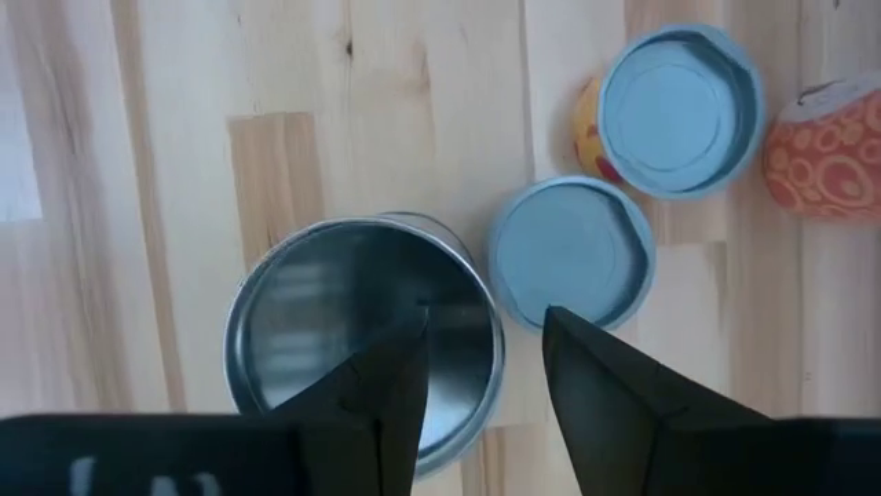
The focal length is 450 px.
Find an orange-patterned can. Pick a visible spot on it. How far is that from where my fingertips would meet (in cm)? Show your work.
Where the fingertips would meet: at (489, 326), depth ≈ 10.9 cm
Orange-patterned can: at (821, 163), depth ≈ 17.1 cm
Forward = object depth − fingertip depth = 17.1 − 10.9 = 6.2 cm
Right of the fingertips ≈ 13.5 cm
Down from the fingertips ≈ -5.2 cm
Straight-line distance = √(forward² + right² + down²) = √(6.2² + 13.5² + (-5.2)²) = 15.7 cm
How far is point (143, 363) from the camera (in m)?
0.209
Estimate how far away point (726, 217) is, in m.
0.205
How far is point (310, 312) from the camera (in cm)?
11.0
